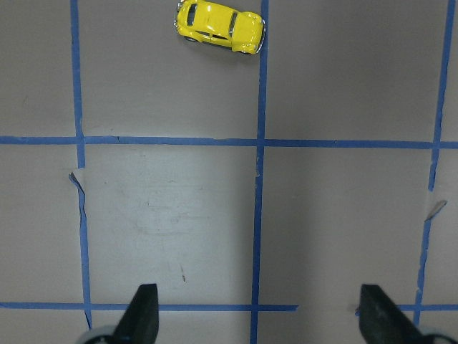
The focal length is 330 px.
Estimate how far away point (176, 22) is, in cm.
41.3
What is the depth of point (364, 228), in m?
0.469
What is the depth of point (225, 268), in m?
0.473
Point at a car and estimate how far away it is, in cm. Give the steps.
Position in the image: (204, 21)
Opposite edges: (175, 15), (264, 36)
Span in pixels = sqrt((264 - 175)**2 + (36 - 15)**2) = 91 px
Real span ~ 11.3 cm
Depth = focal length * real span / span in pixels = 330 * 11.3 / 91 = 41.0 cm
